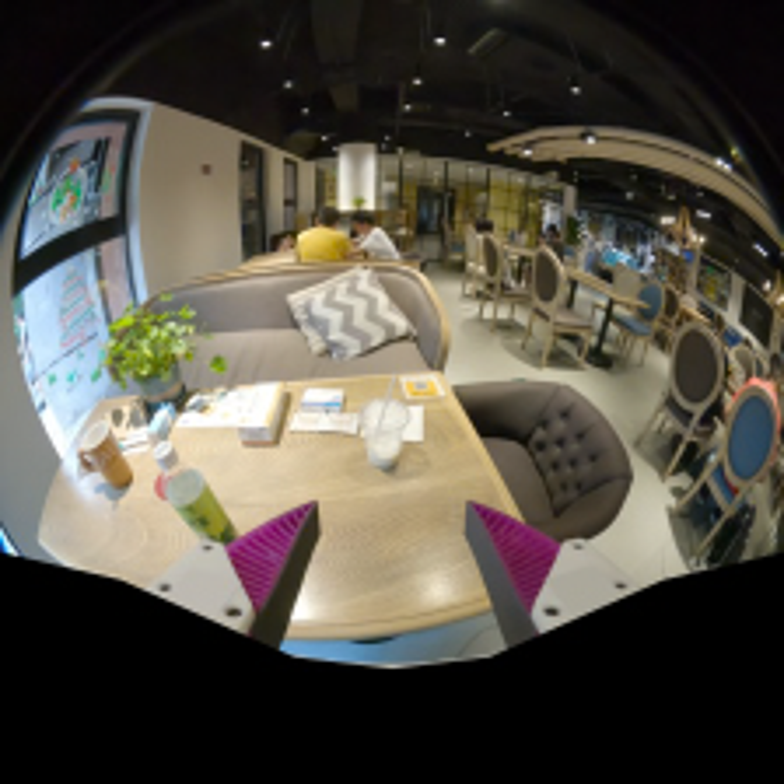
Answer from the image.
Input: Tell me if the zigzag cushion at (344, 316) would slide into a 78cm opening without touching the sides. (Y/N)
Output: Y
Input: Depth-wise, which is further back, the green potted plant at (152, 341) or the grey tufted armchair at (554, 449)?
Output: grey tufted armchair
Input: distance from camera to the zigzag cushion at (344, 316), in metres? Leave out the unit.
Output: 1.352
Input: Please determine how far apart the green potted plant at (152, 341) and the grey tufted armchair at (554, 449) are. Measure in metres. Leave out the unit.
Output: 1.164
